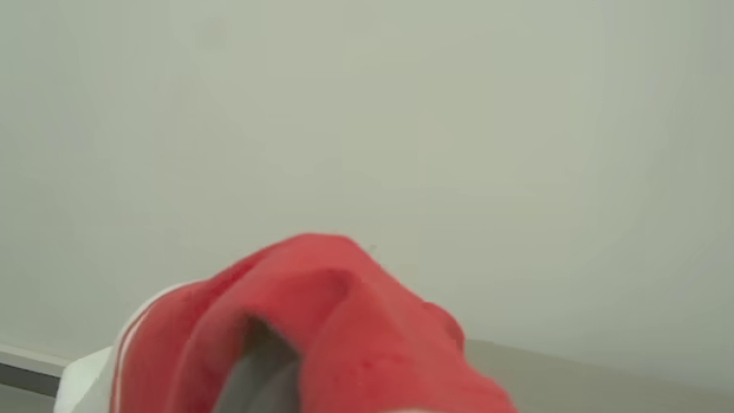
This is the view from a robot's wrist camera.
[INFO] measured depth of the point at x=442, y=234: 67.2 cm
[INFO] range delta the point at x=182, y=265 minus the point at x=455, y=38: 12.1 cm
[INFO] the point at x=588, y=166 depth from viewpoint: 62.9 cm
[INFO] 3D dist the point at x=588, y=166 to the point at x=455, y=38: 19.6 cm
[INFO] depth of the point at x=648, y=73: 59.1 cm
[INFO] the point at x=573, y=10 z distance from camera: 58.1 cm
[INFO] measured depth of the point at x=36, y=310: 77.2 cm
